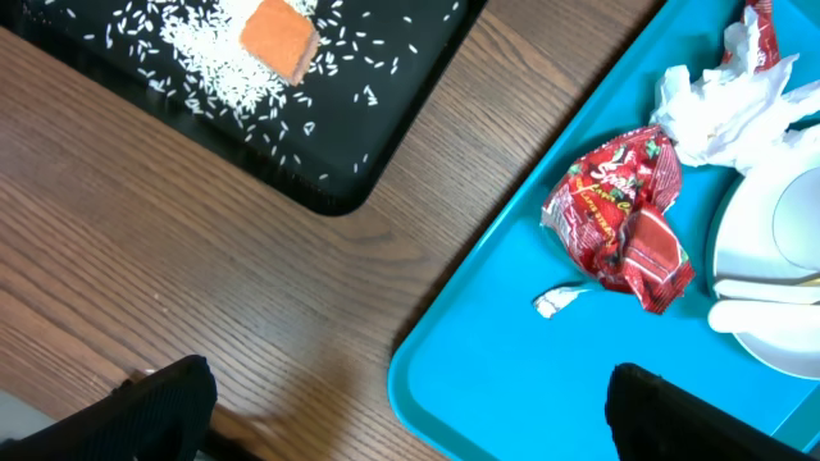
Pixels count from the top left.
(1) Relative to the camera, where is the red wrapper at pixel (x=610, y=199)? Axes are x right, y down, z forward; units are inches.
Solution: [5.2, -0.9, 10.9]
